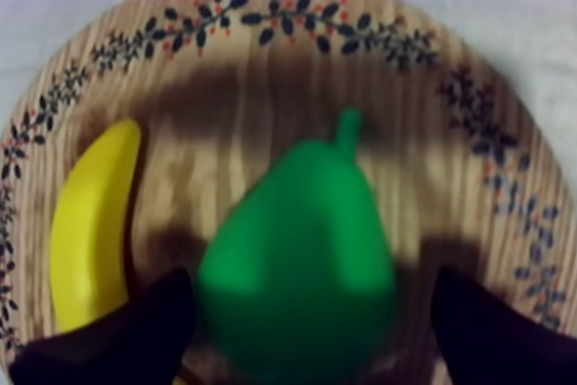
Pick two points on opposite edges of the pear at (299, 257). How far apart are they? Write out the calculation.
Real size: about 6.1 cm
Opposite edges: (198, 281), (385, 237)
Size in the image = sqrt((385 - 198)^2 + (281 - 237)^2) = 192 px
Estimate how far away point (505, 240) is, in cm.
14.3
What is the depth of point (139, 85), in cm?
15.2
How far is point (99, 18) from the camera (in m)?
0.148
